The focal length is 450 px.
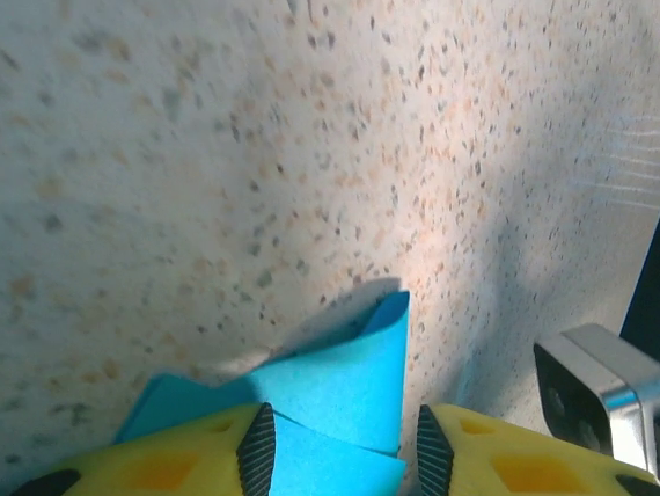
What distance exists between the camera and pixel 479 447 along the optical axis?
6.8 centimetres

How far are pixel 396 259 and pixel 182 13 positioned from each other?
0.08 metres

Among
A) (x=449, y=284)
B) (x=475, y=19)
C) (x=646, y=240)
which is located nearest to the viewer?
(x=475, y=19)

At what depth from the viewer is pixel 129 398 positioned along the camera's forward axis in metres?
0.07

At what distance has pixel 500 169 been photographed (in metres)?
0.15

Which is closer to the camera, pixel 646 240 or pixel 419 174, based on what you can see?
pixel 419 174

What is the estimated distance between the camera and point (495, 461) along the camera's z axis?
66 millimetres

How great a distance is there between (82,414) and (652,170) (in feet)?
1.48

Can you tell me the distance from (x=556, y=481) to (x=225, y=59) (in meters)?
0.08

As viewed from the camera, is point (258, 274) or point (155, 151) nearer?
point (155, 151)

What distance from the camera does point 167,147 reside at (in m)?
0.07

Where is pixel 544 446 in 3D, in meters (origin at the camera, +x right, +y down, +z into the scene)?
(0.034, 0.031, 0.069)

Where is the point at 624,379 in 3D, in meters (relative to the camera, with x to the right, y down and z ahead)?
(0.084, 0.037, 0.124)

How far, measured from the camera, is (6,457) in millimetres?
61

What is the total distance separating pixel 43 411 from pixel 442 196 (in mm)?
104

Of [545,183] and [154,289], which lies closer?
[154,289]

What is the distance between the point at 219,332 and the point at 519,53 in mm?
122

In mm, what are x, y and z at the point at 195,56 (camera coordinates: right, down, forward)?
(-19, -27, 65)

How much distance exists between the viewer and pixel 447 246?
0.452ft

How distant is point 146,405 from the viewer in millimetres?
74

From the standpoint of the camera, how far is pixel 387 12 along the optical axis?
0.300 ft

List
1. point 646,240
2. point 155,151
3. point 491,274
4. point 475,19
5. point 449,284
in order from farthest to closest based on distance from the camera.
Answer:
1. point 646,240
2. point 491,274
3. point 449,284
4. point 475,19
5. point 155,151
